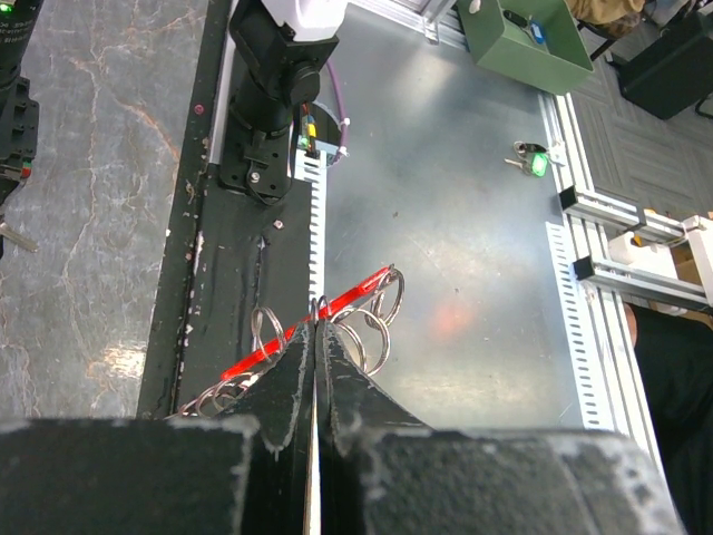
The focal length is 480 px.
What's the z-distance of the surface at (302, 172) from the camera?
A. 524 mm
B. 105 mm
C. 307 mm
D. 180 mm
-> A.
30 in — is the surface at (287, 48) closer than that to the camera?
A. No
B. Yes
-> B.
